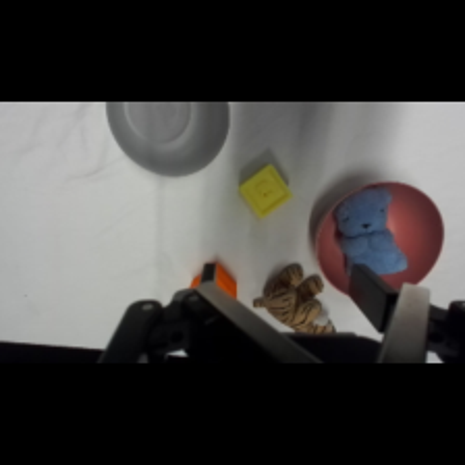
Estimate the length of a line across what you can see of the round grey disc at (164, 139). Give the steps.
True size ≈ 15.2 cm
Endpoints: (115, 139), (225, 139)
Size in the image = 225 − 115 = 110 px
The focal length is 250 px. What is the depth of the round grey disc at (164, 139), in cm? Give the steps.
Depth = focal length × true size ÷ size in the image = 250 × 15.2 ÷ 110 = 34.5 cm
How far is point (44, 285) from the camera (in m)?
0.45
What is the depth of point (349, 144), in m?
0.38
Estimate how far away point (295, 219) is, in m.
0.41
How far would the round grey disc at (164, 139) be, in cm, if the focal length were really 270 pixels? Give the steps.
Depth = focal length × true size ÷ size in the image = 270 × 15.2 ÷ 110 = 37.3 cm
